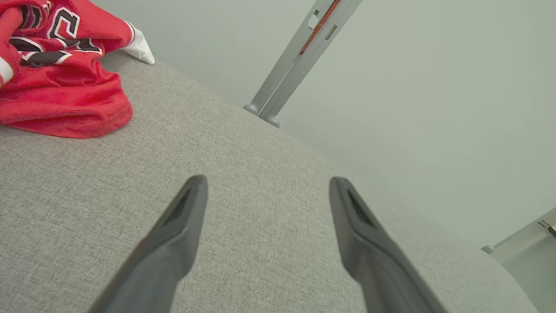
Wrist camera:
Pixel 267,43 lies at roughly 69 cm from the camera.
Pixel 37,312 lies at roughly 14 cm from the camera.
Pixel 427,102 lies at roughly 79 cm from the camera.
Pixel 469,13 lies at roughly 68 cm from the camera.
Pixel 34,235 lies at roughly 16 cm from the camera.
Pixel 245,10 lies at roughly 65 cm from the camera.
